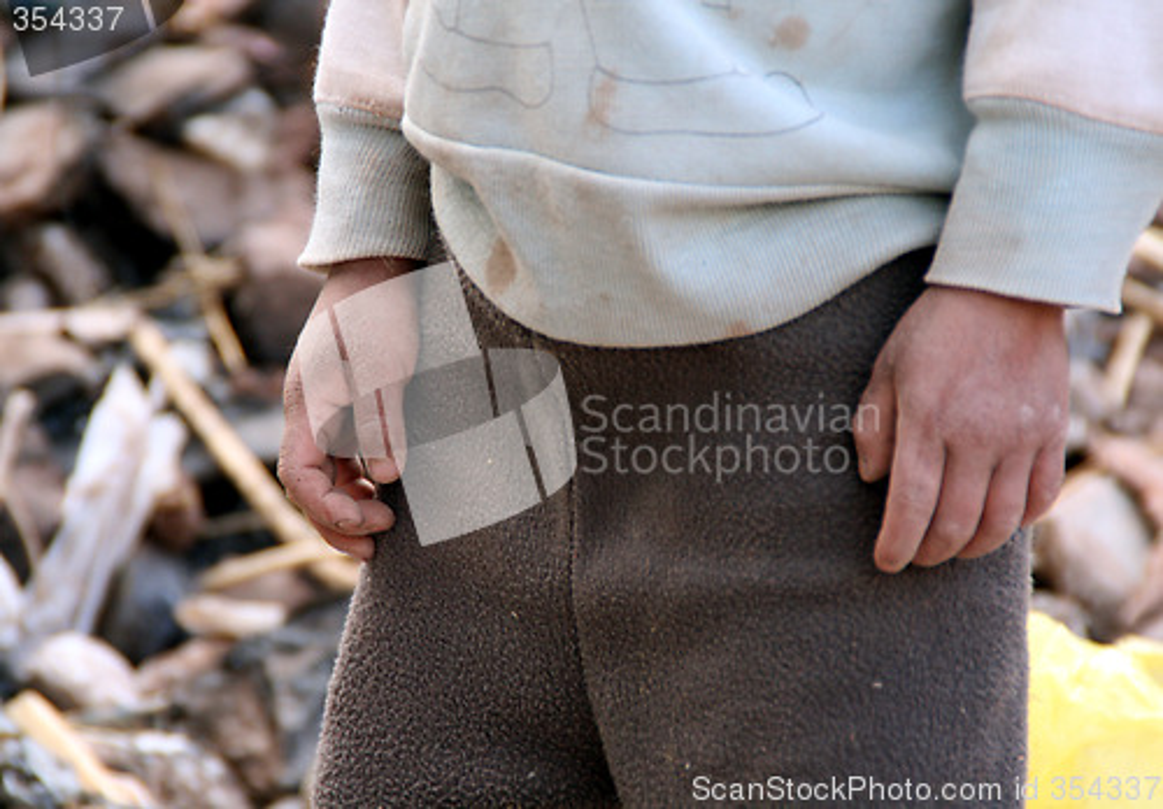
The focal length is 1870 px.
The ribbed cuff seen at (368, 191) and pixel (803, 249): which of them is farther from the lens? ribbed cuff seen at (368, 191)
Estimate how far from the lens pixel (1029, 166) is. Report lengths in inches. 25.7
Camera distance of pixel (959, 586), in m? 0.689
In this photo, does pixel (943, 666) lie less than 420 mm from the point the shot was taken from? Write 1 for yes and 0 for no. 0
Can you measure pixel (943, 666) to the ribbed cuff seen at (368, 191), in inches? 12.3
